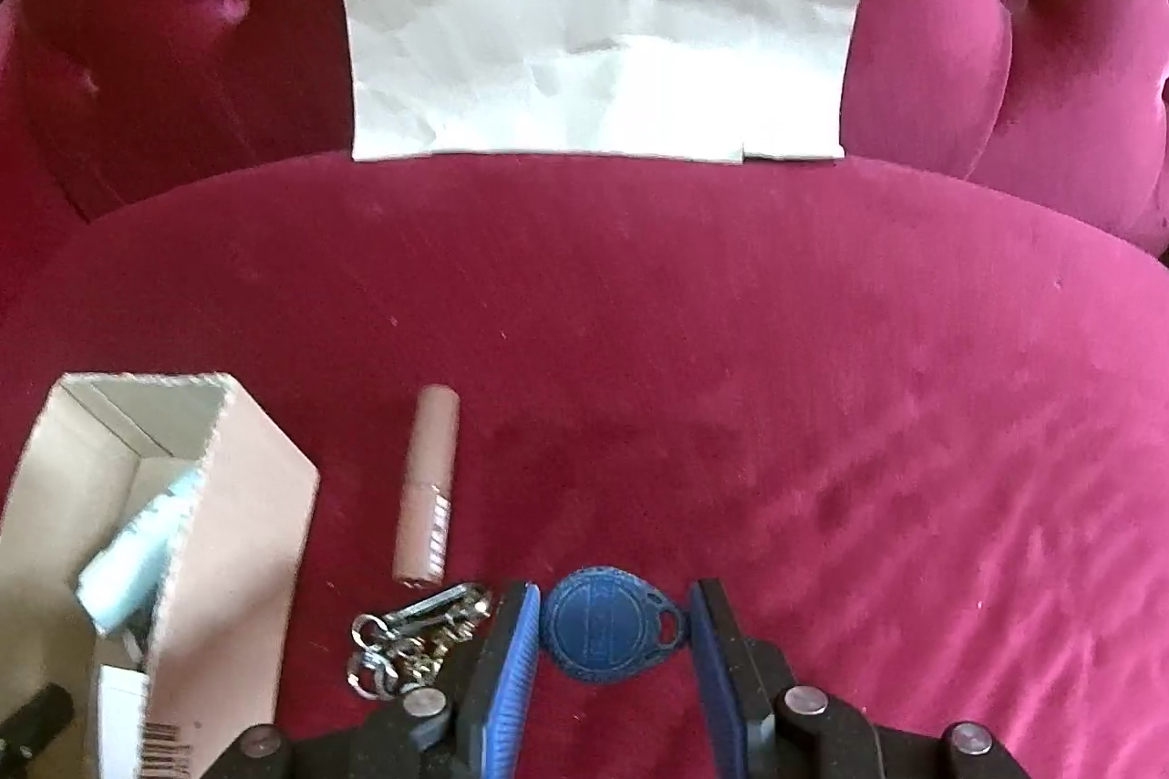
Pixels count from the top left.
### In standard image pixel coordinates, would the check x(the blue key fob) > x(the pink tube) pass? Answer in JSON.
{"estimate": "yes"}

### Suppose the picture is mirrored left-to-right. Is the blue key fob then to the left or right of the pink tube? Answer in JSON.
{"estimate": "left"}

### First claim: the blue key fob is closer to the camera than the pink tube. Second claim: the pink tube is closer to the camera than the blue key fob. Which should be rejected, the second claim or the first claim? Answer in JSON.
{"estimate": "the second claim"}

